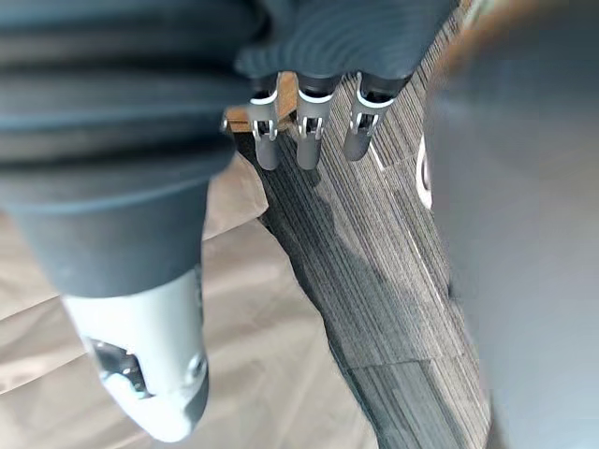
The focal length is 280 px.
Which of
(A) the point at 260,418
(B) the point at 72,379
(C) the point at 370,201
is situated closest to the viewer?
(B) the point at 72,379

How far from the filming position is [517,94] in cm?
7.6

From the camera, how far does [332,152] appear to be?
2.004 ft

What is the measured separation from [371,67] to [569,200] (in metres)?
0.060

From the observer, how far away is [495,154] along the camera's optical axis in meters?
0.082

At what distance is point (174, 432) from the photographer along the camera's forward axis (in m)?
0.080

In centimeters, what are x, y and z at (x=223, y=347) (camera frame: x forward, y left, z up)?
(36.1, 8.8, -14.4)

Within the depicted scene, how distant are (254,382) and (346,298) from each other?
0.371 meters

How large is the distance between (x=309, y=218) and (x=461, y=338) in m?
0.423

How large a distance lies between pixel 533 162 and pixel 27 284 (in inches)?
16.37

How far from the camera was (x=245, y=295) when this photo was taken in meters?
0.410

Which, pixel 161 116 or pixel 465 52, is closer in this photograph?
pixel 161 116

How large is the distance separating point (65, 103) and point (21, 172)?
0.014 m

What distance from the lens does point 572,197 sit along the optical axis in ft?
0.221

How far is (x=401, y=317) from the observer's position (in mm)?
653

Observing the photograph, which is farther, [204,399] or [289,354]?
[289,354]

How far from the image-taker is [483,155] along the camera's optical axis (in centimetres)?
8.5

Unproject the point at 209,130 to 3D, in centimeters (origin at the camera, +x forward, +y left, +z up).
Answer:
(5.6, 1.6, 2.1)

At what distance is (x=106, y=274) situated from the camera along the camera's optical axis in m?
0.056

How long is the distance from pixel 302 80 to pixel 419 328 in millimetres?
654

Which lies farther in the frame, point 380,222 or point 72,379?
point 380,222

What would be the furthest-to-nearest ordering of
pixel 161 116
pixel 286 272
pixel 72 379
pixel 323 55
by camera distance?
pixel 286 272, pixel 72 379, pixel 323 55, pixel 161 116

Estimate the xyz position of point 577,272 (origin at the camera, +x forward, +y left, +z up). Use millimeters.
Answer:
(68, -69, -9)
